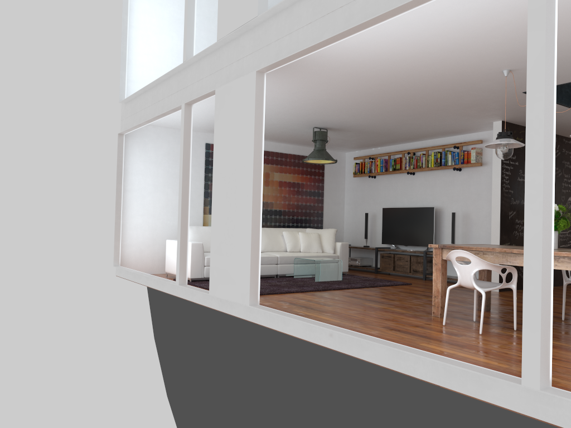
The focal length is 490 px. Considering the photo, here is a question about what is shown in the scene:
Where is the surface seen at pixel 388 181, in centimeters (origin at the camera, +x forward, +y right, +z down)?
(978, 203, -65)

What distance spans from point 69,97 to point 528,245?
8.46 meters

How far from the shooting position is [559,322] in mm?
4868

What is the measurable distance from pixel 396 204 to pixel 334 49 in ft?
18.0

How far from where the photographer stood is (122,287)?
918 centimetres

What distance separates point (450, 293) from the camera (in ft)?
22.4

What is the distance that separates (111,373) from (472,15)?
294 inches

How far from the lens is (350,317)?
15.9ft

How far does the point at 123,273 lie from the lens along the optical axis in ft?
25.0

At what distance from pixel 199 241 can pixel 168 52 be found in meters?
3.33

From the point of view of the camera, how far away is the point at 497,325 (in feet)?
15.2

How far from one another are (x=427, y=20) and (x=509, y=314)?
3.22 meters

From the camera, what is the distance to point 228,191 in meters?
4.76

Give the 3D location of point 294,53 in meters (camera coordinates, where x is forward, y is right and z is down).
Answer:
(3.93, 0.07, -1.28)

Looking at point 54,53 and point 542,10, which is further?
point 54,53

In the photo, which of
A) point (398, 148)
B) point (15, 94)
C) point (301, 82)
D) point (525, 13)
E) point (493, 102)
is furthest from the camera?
point (398, 148)

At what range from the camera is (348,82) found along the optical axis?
5529mm

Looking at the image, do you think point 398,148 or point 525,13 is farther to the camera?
point 398,148

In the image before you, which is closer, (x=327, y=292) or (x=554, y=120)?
(x=554, y=120)

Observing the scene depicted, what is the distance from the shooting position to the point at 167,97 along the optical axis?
6.40 m

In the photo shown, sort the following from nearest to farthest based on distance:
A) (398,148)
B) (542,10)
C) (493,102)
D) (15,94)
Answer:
1. (542,10)
2. (493,102)
3. (15,94)
4. (398,148)

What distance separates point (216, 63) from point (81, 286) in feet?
17.4

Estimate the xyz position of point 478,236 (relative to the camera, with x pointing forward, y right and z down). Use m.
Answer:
(8.11, 3.17, 0.36)
